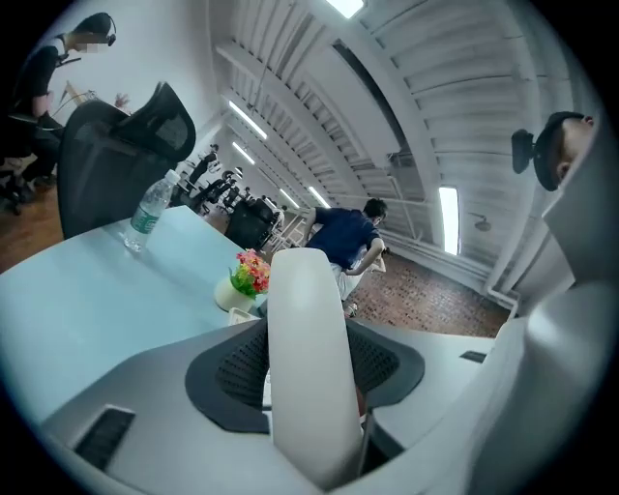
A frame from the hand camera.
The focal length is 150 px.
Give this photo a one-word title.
Workspace
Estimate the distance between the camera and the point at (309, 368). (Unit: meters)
0.07
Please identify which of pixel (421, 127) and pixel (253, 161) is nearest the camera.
pixel (421, 127)
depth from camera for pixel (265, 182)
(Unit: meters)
4.73
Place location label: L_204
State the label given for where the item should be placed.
L_204
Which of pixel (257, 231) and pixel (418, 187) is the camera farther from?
pixel (418, 187)
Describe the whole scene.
A fisheye view shows a large indoor room with a white beamed ceiling and bright strip lights. A pale blue table is on the left, with several people around the room and a dark mesh chair nearby. Pale parts of the gripper fill the foreground.
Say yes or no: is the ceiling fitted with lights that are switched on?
Yes, they are on.
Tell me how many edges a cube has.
A cube has twelve edges.
